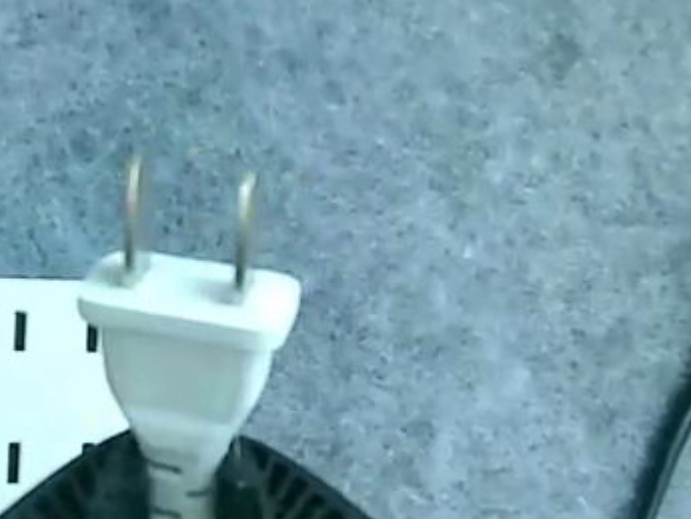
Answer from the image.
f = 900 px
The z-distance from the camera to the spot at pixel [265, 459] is five inches.
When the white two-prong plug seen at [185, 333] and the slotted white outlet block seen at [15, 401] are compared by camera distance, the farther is the slotted white outlet block.
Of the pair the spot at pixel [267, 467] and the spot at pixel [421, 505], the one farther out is the spot at pixel [421, 505].
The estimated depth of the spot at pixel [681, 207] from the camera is eight inches.
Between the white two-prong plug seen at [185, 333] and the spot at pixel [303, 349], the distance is three inches.
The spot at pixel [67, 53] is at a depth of seven inches.
